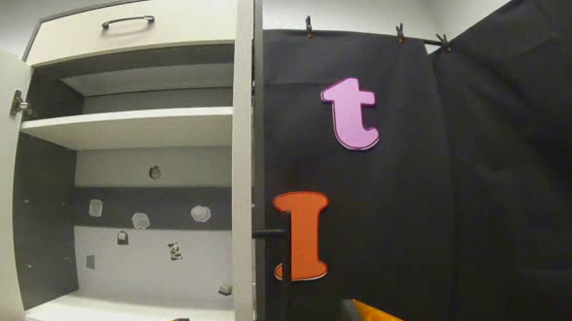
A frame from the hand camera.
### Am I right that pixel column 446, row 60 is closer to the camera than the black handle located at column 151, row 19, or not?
no

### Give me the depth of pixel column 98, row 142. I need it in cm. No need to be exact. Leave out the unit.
51

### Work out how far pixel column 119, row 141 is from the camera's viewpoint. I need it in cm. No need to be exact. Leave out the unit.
51

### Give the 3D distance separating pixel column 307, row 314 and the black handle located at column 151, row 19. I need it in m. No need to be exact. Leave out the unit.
0.73

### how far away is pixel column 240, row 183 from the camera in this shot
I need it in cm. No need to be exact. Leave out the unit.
19

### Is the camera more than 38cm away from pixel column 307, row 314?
yes

